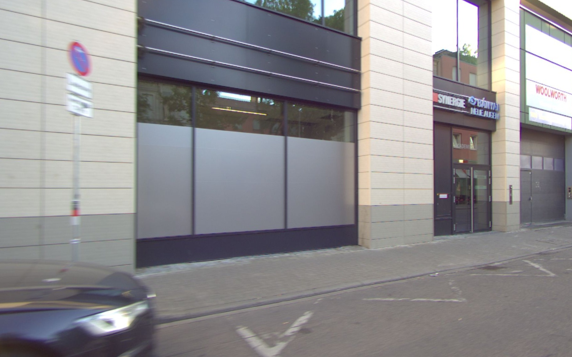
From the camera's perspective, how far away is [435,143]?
35.9 feet

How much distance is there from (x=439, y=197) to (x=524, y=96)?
653 centimetres

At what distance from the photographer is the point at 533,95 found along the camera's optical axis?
1389 centimetres

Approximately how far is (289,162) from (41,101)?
484cm

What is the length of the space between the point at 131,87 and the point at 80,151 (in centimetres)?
139

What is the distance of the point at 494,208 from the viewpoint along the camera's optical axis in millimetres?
12216

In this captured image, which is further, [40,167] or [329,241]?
[329,241]

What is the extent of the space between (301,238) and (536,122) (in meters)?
12.2

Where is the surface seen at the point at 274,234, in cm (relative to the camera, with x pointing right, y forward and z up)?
(-27, 758, -124)

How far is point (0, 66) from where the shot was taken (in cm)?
486

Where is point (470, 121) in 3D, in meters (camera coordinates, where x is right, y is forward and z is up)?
(6.42, 11.62, 1.91)

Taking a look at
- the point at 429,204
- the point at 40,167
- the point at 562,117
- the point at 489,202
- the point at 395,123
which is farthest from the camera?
the point at 562,117

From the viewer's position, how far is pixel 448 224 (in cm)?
1112

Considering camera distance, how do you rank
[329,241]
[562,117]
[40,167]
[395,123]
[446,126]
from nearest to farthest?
[40,167]
[329,241]
[395,123]
[446,126]
[562,117]

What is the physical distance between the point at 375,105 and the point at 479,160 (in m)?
6.50

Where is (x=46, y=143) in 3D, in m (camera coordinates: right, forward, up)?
(-3.74, 5.16, 0.53)

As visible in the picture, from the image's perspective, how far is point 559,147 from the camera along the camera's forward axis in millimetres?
16186

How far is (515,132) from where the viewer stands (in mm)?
12546

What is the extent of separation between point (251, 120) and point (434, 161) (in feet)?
117

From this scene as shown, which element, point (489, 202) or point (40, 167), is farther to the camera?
point (489, 202)

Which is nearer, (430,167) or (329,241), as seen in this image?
(329,241)

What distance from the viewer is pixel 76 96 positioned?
4155mm

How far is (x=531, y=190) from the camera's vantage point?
1478 centimetres
